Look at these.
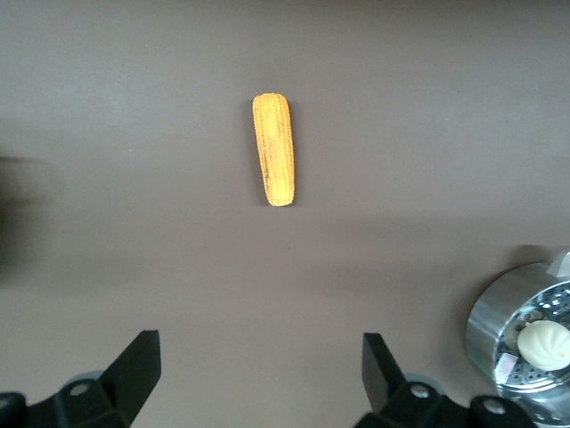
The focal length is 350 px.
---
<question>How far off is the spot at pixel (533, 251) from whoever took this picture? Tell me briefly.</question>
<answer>555 mm, roughly.</answer>
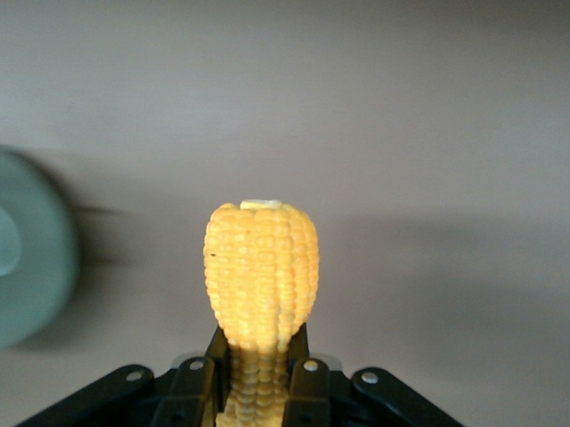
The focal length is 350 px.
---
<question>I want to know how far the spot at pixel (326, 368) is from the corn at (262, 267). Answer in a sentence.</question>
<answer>I get 41 mm.</answer>
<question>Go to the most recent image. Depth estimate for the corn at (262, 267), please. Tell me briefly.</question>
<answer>Maybe 127 mm.</answer>
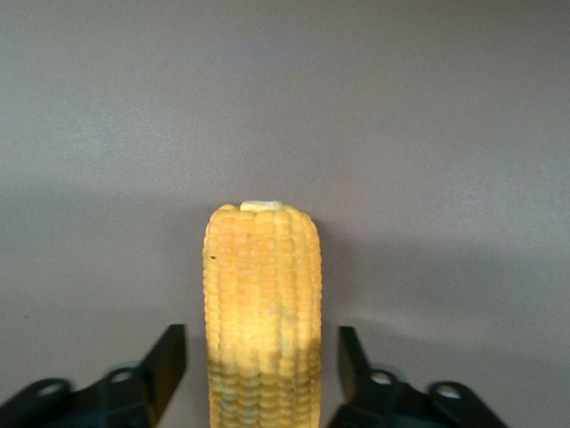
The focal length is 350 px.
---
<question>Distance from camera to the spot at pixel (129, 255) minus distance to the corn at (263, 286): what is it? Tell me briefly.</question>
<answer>Close to 48 mm.</answer>
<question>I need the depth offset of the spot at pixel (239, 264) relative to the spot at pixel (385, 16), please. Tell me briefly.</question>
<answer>Looks like -38 mm.</answer>
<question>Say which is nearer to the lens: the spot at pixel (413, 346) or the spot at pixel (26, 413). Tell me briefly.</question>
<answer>The spot at pixel (26, 413), by the look of it.</answer>
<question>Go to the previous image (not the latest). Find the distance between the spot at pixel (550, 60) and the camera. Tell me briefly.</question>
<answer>About 321 mm from the camera.</answer>
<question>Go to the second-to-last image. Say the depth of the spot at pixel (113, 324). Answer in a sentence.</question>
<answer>It's about 454 mm away.</answer>
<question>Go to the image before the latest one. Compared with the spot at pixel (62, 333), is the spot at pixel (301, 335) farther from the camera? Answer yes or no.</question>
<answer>No</answer>
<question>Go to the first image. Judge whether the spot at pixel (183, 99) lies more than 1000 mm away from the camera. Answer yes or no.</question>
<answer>No</answer>
